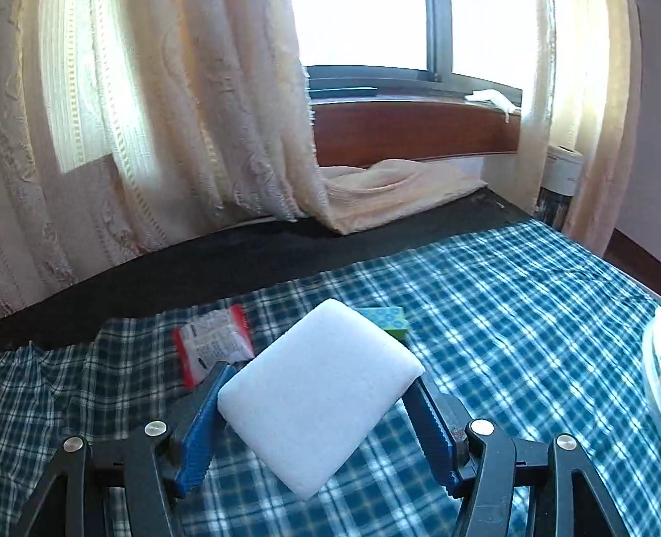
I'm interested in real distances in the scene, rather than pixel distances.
The Euclidean distance from pixel x=359, y=163 to pixel x=474, y=152 measures 0.299 m.
The Euclidean distance from pixel x=140, y=221 to pixel x=478, y=390 measures 0.407 m.
The Euclidean distance from pixel x=174, y=169 to pixel x=331, y=245 measures 0.210 m.
The range from the camera to pixel x=391, y=470 is 0.171 m.
Pixel x=478, y=390 appears at a camera distance of 0.216 m.
Looking through the camera, pixel x=331, y=245 is about 0.388 m away.
